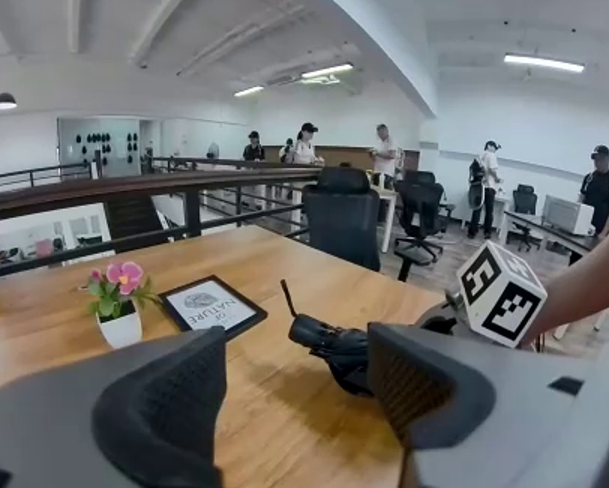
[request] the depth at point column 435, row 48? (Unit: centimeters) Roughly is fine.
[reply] It's 277 cm away.
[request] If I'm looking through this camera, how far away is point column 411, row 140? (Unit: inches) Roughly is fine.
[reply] Its depth is about 163 in.
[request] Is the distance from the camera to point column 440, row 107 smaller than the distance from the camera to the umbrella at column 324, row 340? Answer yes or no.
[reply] no
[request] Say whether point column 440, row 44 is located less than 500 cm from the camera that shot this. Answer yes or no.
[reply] yes
